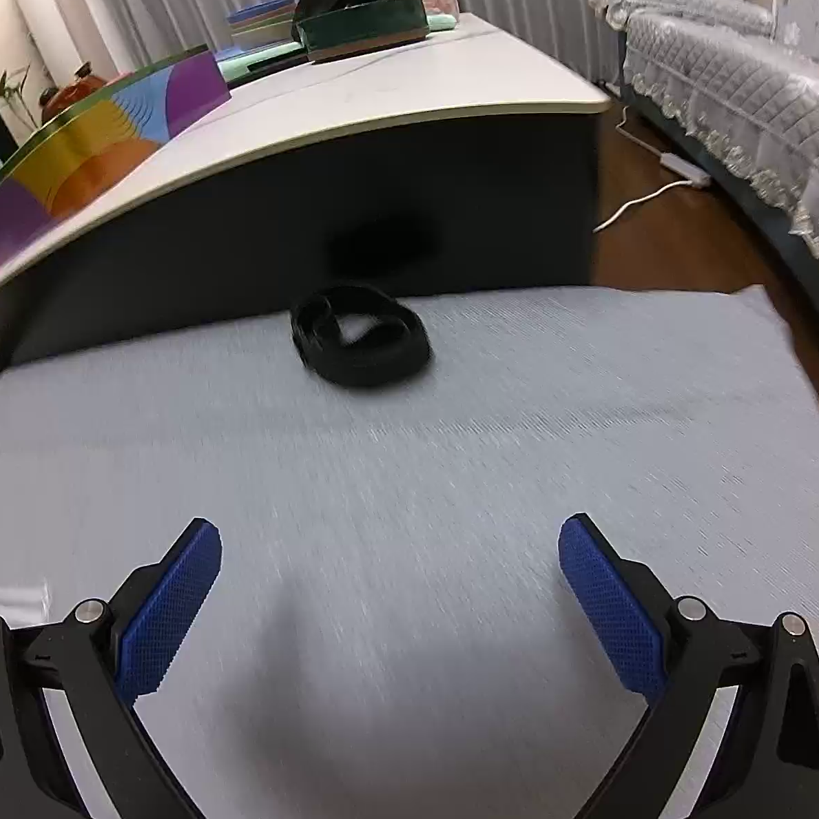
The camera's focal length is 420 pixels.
grip width for the black coiled strap near (360, 340) (cm): 5.7
